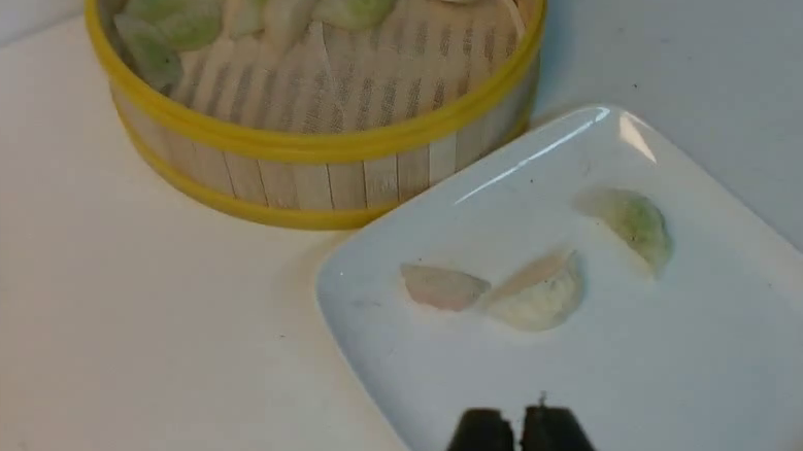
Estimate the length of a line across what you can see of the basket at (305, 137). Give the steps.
Physical size: about 24.3 cm
Opposite edges: (93, 45), (540, 45)
Size in the image = 540 - 93 = 447 px
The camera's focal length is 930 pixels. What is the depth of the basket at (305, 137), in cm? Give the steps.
Distance from the camera = focal length * physical size / size in the image = 930 * 24.3 / 447 = 50.6 cm
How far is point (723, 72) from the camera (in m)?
0.625
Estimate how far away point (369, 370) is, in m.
0.470
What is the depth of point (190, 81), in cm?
54.7
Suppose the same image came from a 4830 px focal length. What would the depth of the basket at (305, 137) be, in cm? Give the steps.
Distance from the camera = focal length * physical size / size in the image = 4830 * 24.3 / 447 = 262.6 cm
